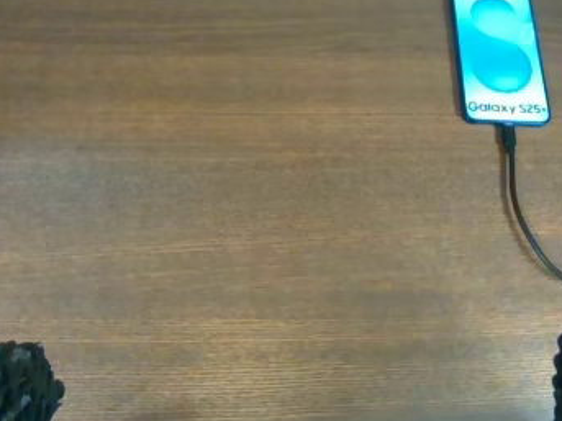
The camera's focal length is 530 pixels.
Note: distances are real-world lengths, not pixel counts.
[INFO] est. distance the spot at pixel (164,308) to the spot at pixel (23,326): 94 mm
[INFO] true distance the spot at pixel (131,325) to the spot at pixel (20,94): 205 mm
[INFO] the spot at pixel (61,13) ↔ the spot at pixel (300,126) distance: 225 mm
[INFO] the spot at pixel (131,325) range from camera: 378 mm
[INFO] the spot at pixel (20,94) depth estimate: 426 mm
